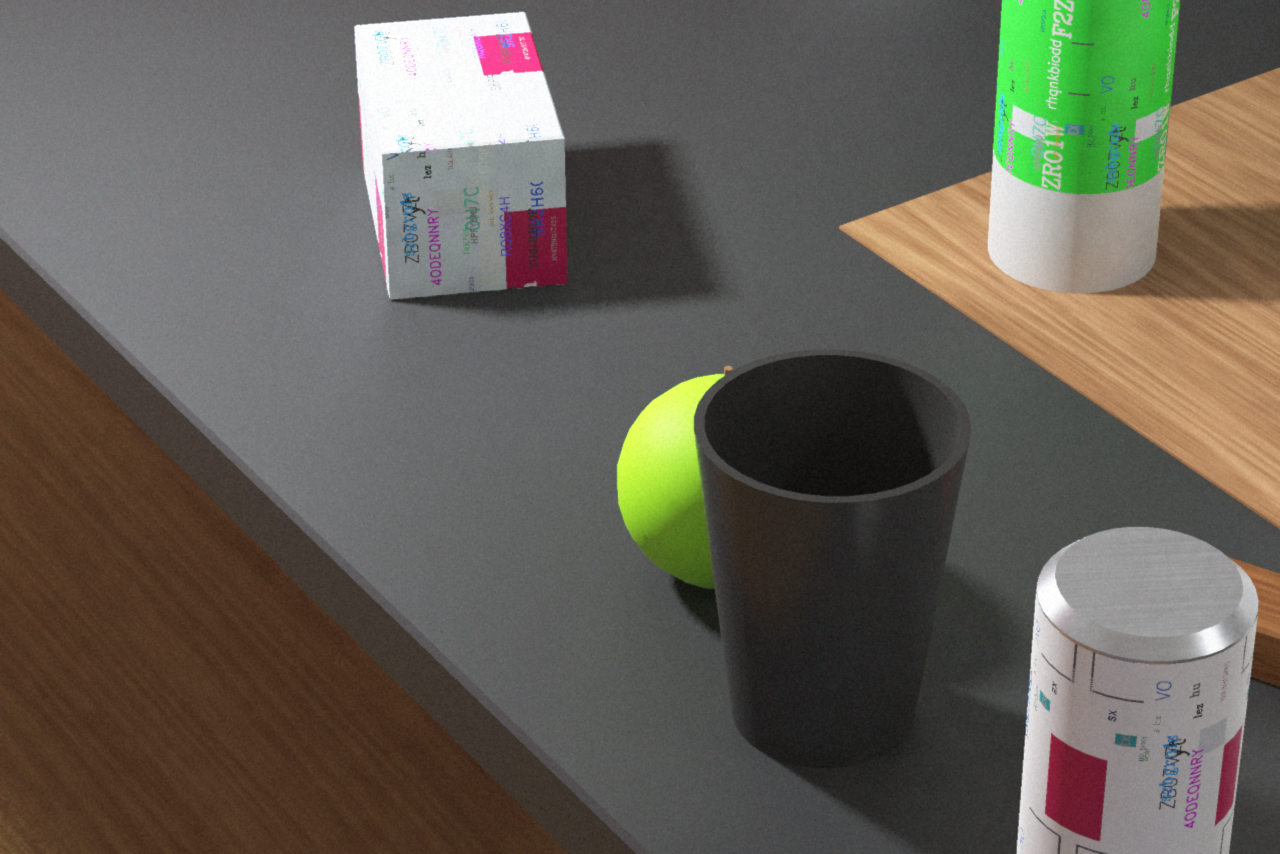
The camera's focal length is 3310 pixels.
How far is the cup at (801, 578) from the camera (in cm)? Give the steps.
True span ≈ 11.8 cm
Endpoints: (767, 754), (847, 350)
Span in the image = sqrt((847 - 767)^2 + (754 - 350)^2) = 412 px
Distance from the camera = focal length * true span / span in the image = 3310 * 11.8 / 412 = 94.8 cm
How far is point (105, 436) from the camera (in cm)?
220.6
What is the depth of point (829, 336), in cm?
114.3
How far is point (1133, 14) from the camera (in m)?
1.106
